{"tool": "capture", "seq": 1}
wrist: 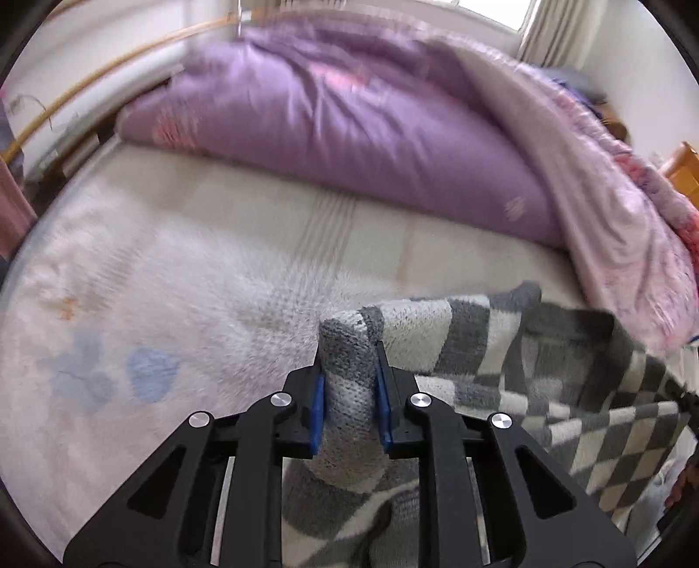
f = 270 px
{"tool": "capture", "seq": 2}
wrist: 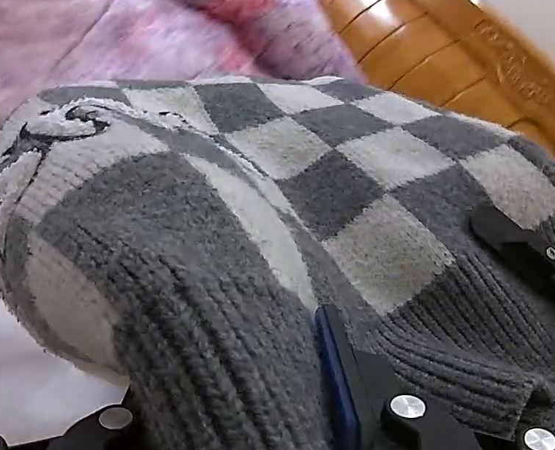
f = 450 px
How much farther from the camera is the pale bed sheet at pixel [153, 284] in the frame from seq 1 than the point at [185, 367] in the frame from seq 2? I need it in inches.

5.5 inches.

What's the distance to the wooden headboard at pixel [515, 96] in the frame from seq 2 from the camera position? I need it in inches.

About 42.5 inches.

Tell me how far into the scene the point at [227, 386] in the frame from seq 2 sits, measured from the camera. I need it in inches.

About 2.8 inches.

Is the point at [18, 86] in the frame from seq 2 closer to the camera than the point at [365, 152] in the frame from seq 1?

No.

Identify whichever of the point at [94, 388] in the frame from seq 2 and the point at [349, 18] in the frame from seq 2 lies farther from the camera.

The point at [349, 18] in the frame from seq 2.

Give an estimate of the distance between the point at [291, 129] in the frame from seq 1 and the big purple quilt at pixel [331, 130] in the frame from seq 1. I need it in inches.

About 1.9 inches.

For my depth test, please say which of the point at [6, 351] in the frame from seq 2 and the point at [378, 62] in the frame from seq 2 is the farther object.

The point at [378, 62] in the frame from seq 2.

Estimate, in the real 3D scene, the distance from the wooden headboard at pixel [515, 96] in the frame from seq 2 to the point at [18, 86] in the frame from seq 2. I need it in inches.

About 46.2 inches.

